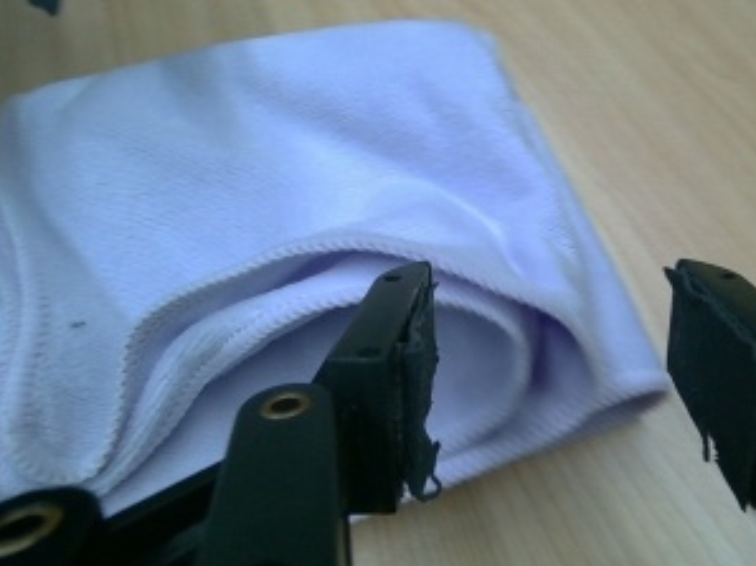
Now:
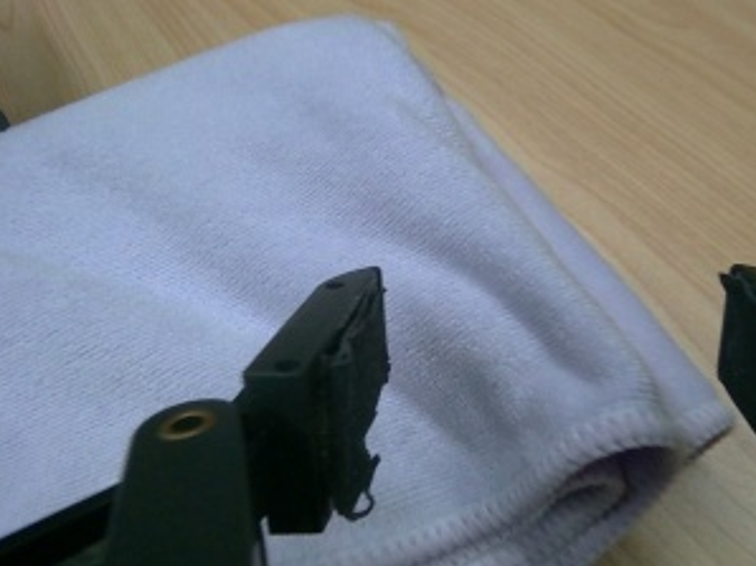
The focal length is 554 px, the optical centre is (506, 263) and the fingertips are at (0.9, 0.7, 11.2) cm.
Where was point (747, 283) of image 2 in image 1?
[687, 276]
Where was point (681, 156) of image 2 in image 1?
[697, 187]
